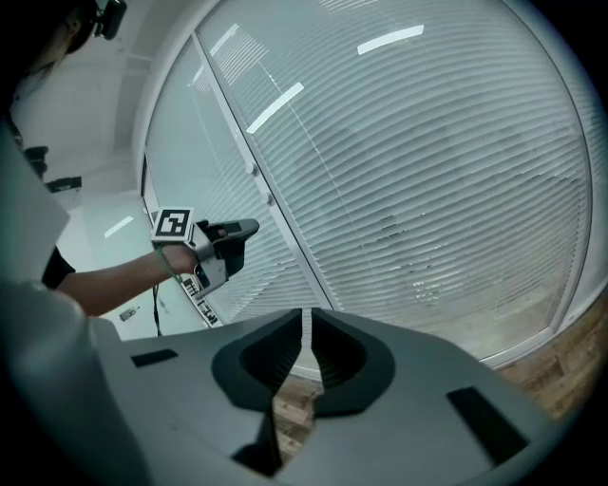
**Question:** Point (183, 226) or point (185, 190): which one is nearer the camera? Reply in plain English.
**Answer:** That's point (183, 226).

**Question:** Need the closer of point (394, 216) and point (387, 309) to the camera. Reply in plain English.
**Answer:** It looks like point (394, 216) is nearer.

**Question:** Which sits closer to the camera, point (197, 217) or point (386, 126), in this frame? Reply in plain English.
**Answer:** I'd say point (386, 126).

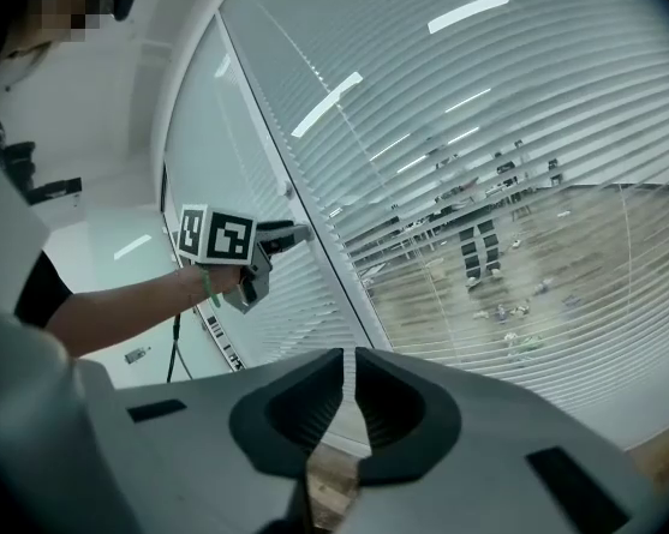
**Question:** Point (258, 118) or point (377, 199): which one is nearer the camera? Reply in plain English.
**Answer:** That's point (377, 199).

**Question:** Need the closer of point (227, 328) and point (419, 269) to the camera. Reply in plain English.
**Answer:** It looks like point (419, 269) is nearer.

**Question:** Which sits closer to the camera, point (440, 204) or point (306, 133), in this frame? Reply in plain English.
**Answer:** I'd say point (440, 204).

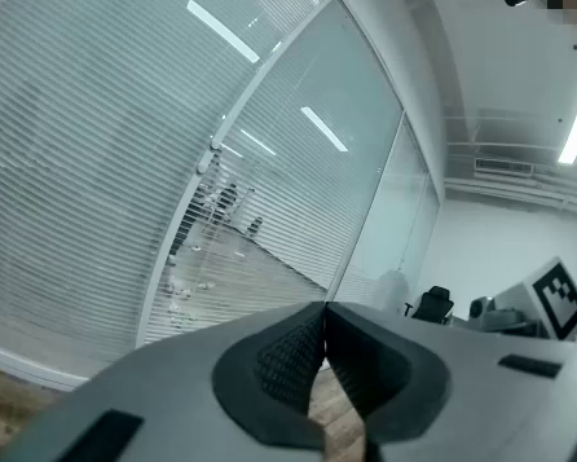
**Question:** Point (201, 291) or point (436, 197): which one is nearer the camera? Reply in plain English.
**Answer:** That's point (201, 291).

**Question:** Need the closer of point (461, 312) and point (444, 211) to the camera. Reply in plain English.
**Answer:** It looks like point (461, 312) is nearer.

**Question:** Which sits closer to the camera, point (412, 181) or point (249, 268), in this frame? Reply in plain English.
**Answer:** I'd say point (249, 268).

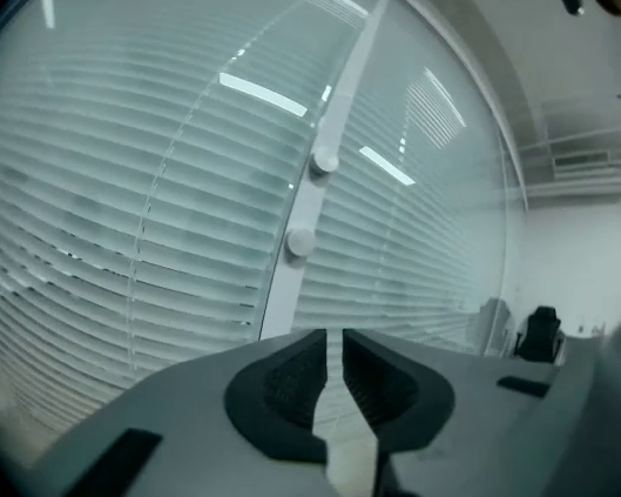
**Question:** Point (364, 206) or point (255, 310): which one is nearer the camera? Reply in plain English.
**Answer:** That's point (255, 310).

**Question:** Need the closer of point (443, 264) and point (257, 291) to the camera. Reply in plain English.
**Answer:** It looks like point (257, 291) is nearer.

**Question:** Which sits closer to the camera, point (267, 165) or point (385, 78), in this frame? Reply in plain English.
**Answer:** I'd say point (267, 165).

